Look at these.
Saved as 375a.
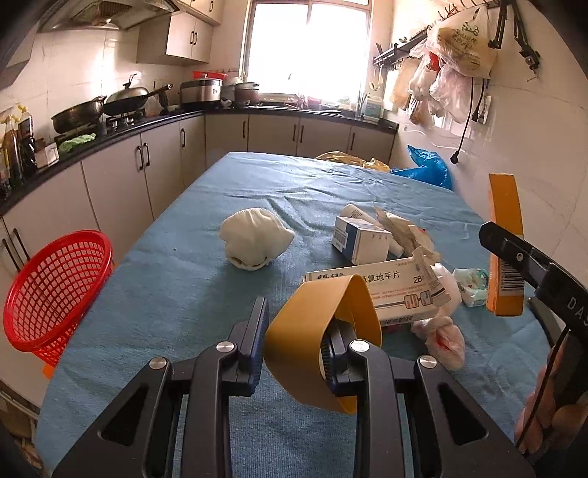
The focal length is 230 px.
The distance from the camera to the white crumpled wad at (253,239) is 20 centimeters.
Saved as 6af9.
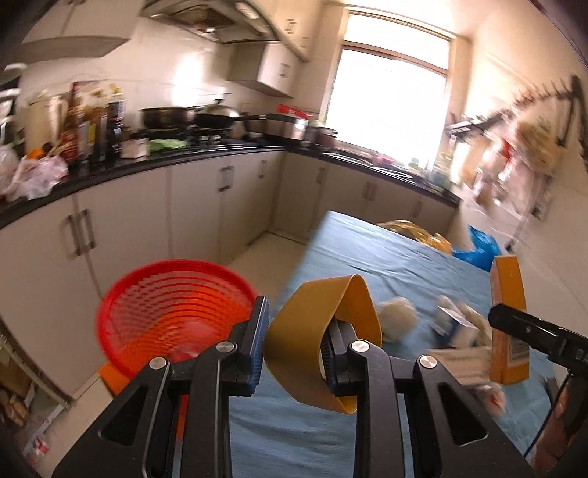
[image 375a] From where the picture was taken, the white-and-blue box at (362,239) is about 20 centimeters away.
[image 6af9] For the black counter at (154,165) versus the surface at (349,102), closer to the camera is the black counter at (154,165).
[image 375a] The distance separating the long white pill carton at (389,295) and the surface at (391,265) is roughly 3 centimeters.
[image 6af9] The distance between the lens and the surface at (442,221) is 145 centimeters.
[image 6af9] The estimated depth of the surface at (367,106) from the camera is 183 centimeters.
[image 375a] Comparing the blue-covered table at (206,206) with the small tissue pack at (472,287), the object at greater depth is the blue-covered table.
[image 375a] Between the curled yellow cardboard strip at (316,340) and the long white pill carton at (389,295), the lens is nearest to the curled yellow cardboard strip.
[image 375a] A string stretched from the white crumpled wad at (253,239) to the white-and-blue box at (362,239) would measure 10 centimeters.
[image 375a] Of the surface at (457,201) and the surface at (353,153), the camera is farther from the surface at (353,153).
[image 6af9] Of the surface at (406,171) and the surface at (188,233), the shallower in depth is the surface at (188,233).
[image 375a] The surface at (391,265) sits 17 centimeters from the camera.
